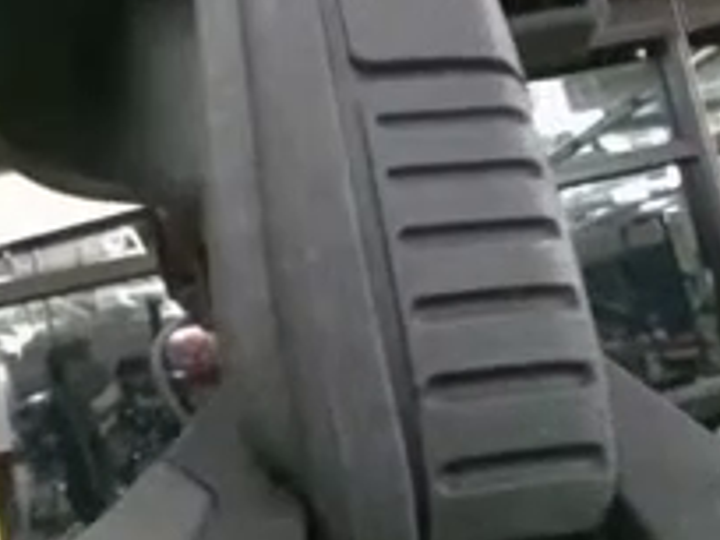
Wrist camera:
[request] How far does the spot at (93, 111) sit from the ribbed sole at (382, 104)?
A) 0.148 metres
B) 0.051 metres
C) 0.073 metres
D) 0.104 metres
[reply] D)
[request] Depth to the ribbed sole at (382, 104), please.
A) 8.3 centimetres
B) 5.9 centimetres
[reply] A)
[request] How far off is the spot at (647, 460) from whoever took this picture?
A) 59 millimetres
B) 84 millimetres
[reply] B)
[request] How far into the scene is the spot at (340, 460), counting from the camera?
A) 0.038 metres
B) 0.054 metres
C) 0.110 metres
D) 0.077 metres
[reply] D)
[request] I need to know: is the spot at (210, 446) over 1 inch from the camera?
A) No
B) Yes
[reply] B)
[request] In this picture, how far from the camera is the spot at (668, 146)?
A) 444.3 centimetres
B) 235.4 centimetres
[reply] A)
